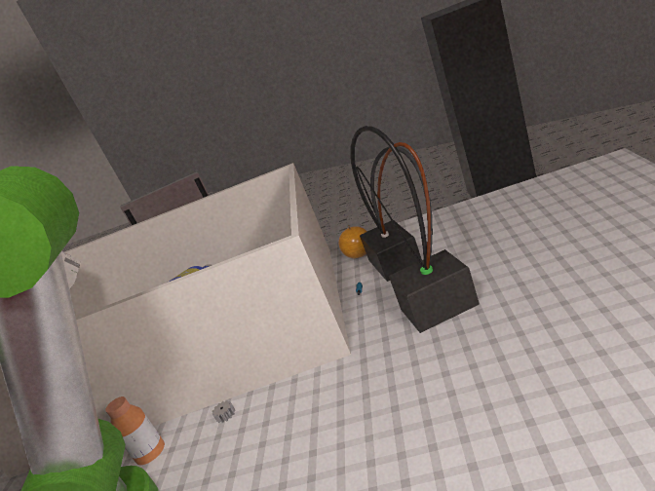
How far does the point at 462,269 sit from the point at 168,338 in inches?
17.82

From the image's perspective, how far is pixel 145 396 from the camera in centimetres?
80.1

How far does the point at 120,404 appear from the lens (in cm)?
72.7

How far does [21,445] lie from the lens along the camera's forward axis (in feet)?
2.688

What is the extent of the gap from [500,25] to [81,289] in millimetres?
2333

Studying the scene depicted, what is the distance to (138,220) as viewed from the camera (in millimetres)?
2606

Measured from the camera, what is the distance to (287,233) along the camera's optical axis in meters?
1.128

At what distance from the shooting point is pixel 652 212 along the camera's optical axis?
2.744ft

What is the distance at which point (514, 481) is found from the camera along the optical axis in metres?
0.518

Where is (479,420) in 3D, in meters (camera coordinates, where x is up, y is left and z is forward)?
(-0.208, -0.180, 0.601)

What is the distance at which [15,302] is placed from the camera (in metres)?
0.501

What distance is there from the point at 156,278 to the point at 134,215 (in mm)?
1580

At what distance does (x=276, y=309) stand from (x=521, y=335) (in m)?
0.351

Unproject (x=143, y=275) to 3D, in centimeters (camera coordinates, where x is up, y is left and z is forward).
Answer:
(-6.7, 41.0, 114.1)

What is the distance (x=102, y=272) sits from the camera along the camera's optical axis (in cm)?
113.0

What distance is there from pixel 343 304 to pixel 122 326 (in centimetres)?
38.1

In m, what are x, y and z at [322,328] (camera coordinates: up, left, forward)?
(-0.128, 0.008, 0.776)

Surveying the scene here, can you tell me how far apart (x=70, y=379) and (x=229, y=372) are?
274 millimetres
